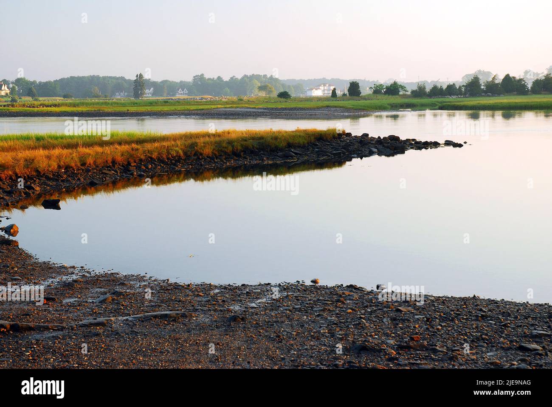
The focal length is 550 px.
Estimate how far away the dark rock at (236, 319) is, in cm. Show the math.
Endpoints: (227, 319), (244, 318)
Real size ≈ 33.6 cm
Size in the image = √((244 - 227)² + (319 - 318)²) = 17 px
Distance from the camera = focal length × real size / size in the image = 550 × 33.6 / 17 = 1087.1 cm
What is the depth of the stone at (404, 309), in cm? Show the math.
Endpoints: (395, 309), (413, 310)
Real size ≈ 36.9 cm
Size in the image = √((413 - 395)² + (310 - 309)²) = 18 px
Distance from the camera = focal length × real size / size in the image = 550 × 36.9 / 18 = 1127.5 cm
